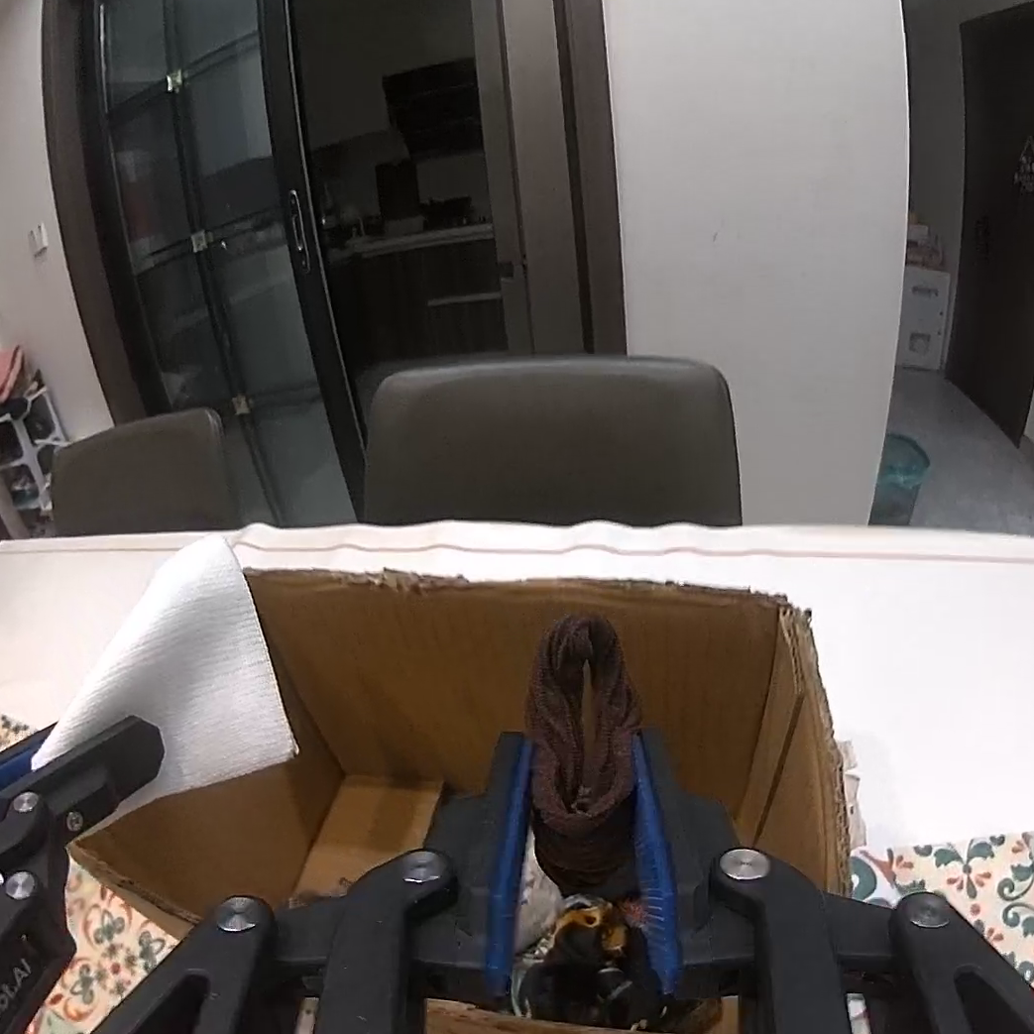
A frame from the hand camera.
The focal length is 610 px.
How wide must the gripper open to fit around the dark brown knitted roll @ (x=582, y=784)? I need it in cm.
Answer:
Best guess: 1.8 cm.
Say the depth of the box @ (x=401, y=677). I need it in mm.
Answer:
Around 260 mm.
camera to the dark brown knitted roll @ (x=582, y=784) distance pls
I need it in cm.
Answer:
The depth is 10.5 cm.
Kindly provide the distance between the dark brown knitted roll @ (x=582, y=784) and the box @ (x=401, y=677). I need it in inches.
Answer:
Around 6.8 in, point to point.
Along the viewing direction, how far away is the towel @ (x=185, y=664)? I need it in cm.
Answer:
14.0 cm or so.
